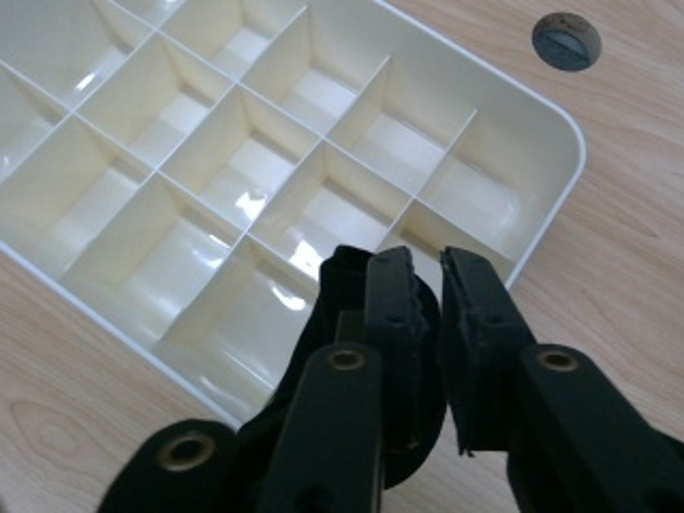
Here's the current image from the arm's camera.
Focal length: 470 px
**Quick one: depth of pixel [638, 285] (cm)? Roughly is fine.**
26

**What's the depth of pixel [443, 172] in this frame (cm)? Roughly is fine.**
27

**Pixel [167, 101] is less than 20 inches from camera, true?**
Yes.

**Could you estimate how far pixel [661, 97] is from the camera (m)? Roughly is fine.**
0.30

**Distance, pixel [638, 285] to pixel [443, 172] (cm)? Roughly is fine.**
14

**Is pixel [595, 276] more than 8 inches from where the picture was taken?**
Yes.

